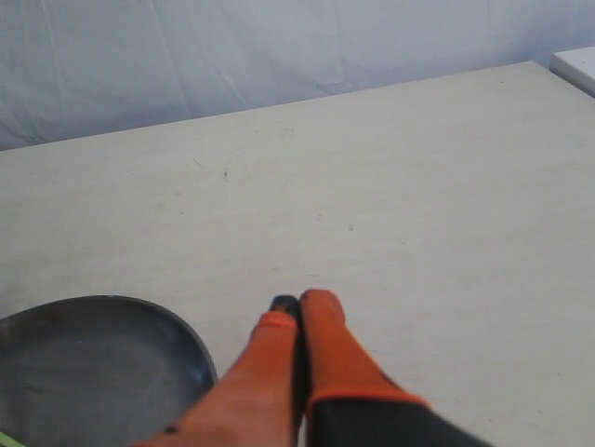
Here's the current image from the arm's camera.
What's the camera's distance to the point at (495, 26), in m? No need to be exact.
0.66 m
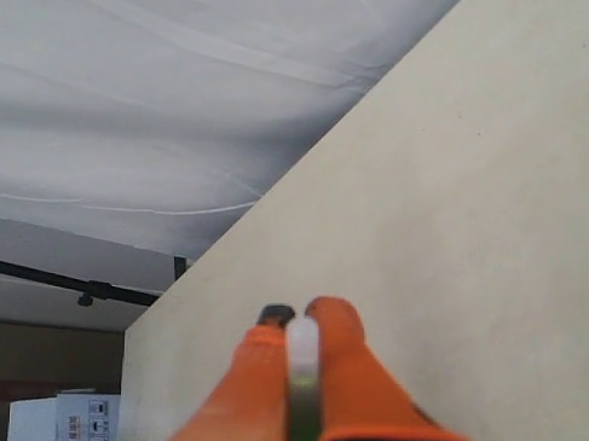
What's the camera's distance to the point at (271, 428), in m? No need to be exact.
0.08 m
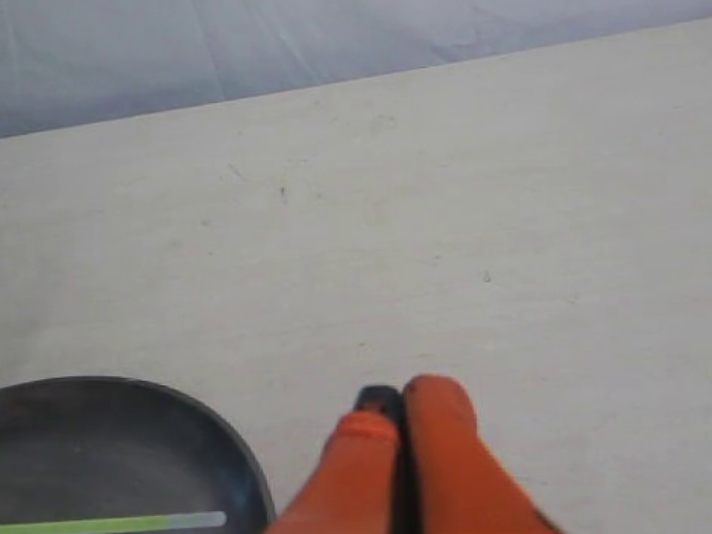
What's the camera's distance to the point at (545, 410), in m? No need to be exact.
0.34 m
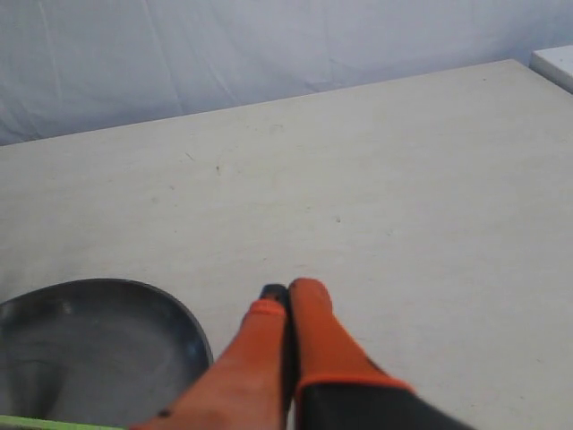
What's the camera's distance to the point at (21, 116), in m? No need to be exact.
0.71 m
